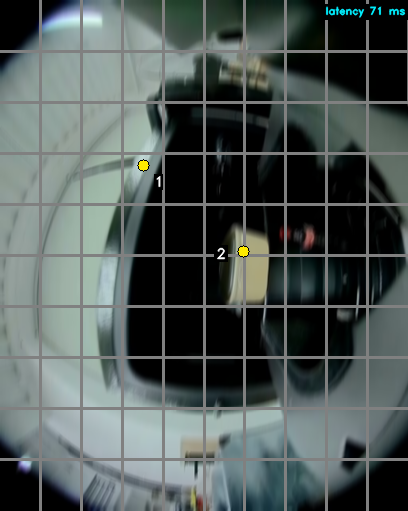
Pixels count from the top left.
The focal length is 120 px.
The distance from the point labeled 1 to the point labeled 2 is 14.5 cm.
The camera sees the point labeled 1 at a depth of 10.0 cm.
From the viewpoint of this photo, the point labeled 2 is 13.7 cm away.
